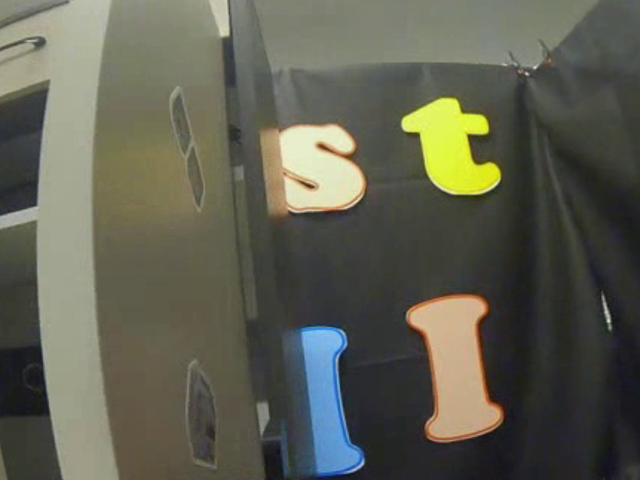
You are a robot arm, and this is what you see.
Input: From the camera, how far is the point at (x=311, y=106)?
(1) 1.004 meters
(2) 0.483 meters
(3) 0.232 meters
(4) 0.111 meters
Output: (1)
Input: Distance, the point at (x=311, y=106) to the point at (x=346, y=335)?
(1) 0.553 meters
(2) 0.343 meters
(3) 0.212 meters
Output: (1)
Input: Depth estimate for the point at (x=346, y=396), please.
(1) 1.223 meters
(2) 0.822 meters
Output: (2)
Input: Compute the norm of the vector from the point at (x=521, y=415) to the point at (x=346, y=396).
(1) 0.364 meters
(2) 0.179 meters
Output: (1)
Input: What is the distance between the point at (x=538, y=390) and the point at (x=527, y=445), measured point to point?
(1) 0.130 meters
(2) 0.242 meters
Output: (1)
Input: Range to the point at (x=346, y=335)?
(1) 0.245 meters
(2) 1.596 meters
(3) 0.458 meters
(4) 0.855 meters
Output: (4)
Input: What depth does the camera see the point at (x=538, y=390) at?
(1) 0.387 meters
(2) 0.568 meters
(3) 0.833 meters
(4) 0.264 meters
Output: (3)
